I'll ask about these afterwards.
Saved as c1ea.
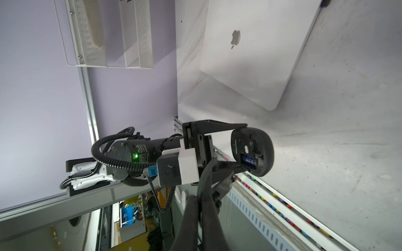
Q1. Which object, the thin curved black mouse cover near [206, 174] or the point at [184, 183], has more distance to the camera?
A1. The point at [184, 183]

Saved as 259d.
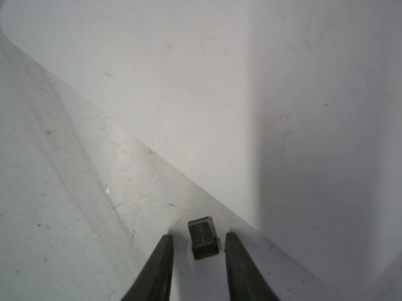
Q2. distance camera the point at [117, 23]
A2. 3 inches

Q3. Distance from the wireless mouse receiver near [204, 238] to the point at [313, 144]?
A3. 3 inches

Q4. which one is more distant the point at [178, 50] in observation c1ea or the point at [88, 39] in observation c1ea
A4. The point at [178, 50] in observation c1ea

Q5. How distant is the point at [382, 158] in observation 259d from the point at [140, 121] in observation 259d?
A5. 5 inches

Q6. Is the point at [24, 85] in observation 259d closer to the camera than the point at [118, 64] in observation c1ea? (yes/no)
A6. Yes

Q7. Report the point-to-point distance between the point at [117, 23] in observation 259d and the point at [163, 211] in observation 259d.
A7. 3 inches

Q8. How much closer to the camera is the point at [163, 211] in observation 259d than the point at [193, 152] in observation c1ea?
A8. 3 inches

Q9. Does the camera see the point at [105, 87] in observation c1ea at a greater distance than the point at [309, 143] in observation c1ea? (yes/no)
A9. Yes

